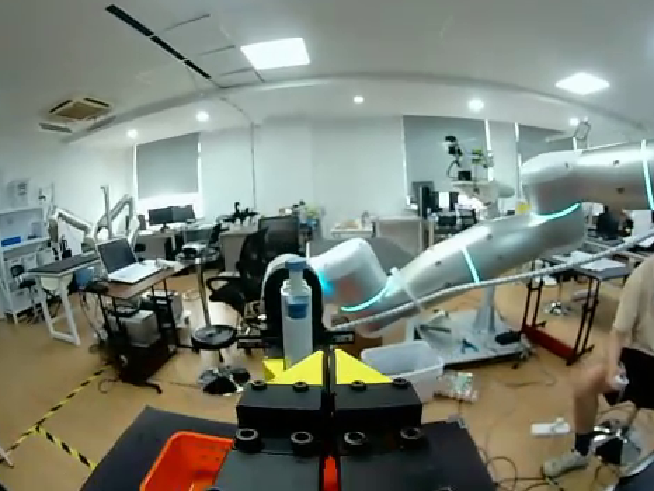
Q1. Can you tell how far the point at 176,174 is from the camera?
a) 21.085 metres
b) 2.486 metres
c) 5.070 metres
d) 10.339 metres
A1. c

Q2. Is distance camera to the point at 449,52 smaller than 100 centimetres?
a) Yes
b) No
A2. b

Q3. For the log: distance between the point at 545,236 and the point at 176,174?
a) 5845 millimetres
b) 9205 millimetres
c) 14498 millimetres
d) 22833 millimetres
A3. a

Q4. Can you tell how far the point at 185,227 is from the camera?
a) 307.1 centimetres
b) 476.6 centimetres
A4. b

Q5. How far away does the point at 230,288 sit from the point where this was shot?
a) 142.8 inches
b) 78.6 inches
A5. b

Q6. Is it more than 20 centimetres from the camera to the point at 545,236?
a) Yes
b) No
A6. a

